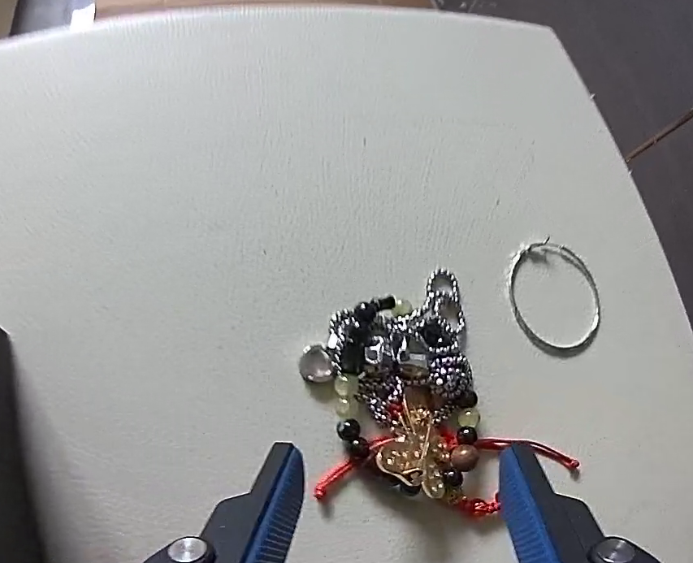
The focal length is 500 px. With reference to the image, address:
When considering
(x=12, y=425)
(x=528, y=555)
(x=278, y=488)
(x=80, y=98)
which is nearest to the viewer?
(x=528, y=555)

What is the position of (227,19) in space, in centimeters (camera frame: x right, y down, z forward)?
(-5.8, -12.5, 21.0)

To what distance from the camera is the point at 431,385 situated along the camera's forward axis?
0.562 feet

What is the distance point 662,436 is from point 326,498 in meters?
0.16

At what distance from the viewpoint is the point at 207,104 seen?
0.628 ft

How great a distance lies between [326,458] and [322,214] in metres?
0.09

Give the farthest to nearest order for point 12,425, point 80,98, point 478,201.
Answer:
point 478,201 → point 80,98 → point 12,425

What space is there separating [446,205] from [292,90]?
8.3 cm

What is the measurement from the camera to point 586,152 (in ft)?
0.81

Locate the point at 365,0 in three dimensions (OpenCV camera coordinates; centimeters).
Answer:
(2.5, -55.8, 88.1)

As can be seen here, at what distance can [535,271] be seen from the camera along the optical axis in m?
0.21

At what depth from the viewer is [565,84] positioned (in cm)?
26.1

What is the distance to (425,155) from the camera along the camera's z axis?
0.21 metres

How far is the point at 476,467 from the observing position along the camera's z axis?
172 millimetres

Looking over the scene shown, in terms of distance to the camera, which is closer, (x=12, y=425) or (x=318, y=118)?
(x=12, y=425)

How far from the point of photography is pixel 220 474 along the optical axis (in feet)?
0.48

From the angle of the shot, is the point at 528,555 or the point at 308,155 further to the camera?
the point at 308,155

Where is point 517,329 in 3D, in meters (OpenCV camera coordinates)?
(0.070, 0.019, 0.196)

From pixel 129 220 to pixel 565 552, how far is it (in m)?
0.17

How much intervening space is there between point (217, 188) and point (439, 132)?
10.4 centimetres

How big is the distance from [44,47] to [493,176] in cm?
21.7

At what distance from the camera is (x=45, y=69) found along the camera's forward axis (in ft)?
0.57
